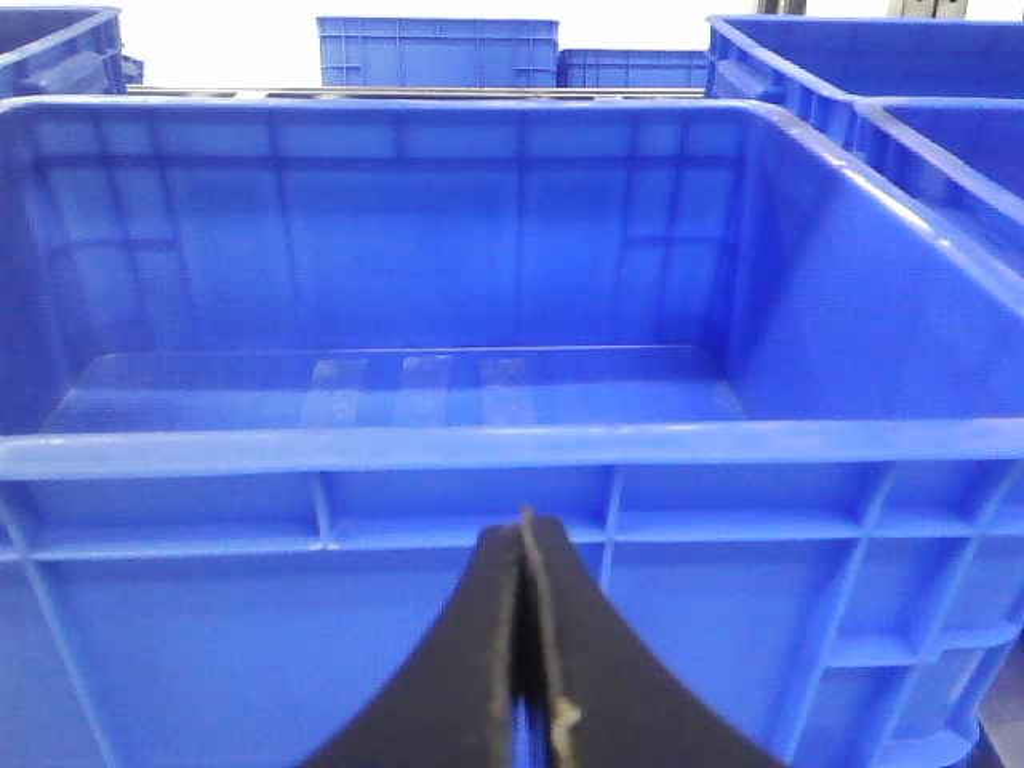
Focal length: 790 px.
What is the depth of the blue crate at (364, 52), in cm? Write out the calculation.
True size ≈ 42.2 cm
Opposite edges: (322, 52), (557, 52)
Apparent size = 557 - 322 = 235 px
Distance from the camera = focal length * true size / apparent size = 790 * 42.2 / 235 = 141.9 cm
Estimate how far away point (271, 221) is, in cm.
46.4
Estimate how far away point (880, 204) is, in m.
0.323
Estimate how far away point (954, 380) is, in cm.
27.3
